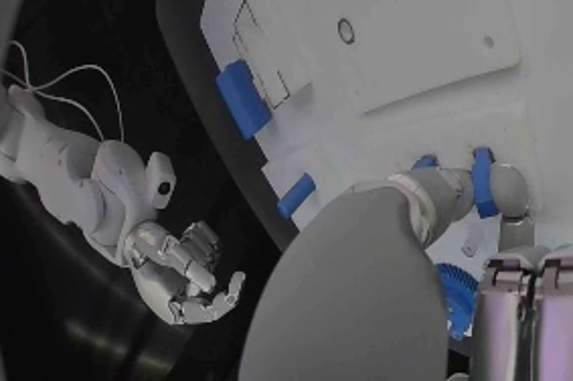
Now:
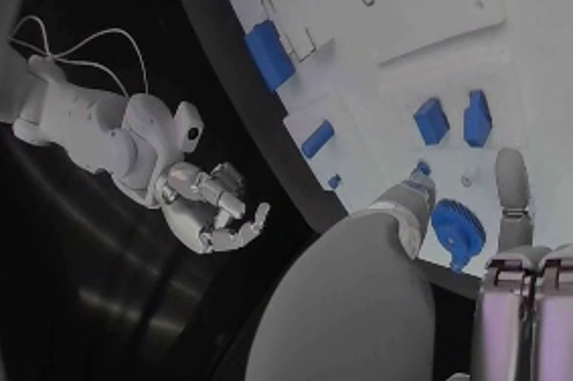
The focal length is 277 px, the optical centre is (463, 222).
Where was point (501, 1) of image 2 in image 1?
[516, 36]
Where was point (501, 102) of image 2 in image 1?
[513, 162]
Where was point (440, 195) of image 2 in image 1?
[438, 259]
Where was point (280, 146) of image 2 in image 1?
[262, 198]
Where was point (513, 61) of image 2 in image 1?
[529, 112]
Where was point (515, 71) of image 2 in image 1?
[532, 125]
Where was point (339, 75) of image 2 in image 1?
[318, 124]
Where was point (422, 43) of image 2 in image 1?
[414, 90]
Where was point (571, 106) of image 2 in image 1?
out of view
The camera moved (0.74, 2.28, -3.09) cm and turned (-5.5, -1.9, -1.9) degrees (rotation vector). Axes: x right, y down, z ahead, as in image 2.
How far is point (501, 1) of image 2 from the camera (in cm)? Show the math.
Same point in image 1: (516, 36)
Lens distortion: too large to triangulate
Depth ≈ 12.6 cm
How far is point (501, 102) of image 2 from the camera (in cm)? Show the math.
Same point in image 1: (513, 162)
Lens distortion: too large to triangulate
Depth ≈ 16.2 cm
